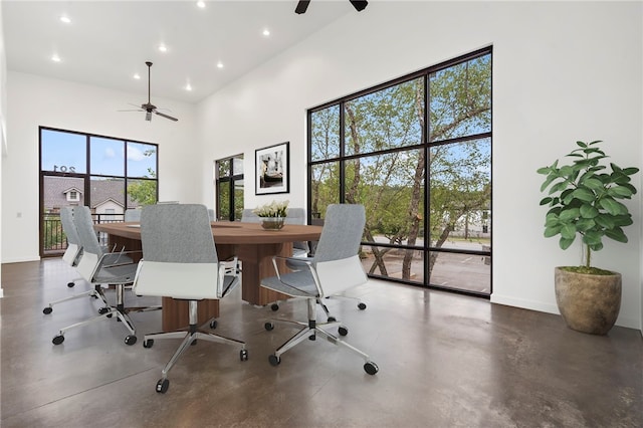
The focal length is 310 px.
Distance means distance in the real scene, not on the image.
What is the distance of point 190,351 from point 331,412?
113cm

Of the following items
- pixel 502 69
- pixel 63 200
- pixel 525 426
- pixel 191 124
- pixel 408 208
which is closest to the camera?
pixel 525 426

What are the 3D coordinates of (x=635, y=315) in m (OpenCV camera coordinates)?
(2.57, 0.83, 2.52)

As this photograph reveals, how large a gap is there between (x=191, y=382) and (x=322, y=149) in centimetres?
418

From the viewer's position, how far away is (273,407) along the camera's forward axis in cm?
150

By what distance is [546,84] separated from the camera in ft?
9.62

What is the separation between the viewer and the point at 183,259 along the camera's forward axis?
1724 millimetres

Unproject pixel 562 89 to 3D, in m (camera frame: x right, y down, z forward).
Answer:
(2.22, -1.14, 2.84)

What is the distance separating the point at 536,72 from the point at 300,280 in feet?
9.88

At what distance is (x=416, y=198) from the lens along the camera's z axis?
13.6 ft

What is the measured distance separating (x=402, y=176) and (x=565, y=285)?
7.51ft

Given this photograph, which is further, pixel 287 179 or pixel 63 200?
pixel 63 200

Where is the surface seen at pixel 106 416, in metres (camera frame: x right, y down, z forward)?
(-0.99, 0.94, 1.43)

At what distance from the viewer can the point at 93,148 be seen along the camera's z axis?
23.6 feet

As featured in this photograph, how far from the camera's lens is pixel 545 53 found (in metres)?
2.94

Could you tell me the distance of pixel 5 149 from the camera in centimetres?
581

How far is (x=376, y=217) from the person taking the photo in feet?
15.2

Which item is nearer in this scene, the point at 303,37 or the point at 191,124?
the point at 303,37

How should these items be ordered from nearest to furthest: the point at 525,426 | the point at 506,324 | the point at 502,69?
the point at 525,426, the point at 506,324, the point at 502,69

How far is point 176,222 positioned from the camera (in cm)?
167

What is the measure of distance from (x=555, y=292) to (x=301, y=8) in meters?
3.75

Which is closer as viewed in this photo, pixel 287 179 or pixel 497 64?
pixel 497 64

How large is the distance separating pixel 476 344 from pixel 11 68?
9.13m
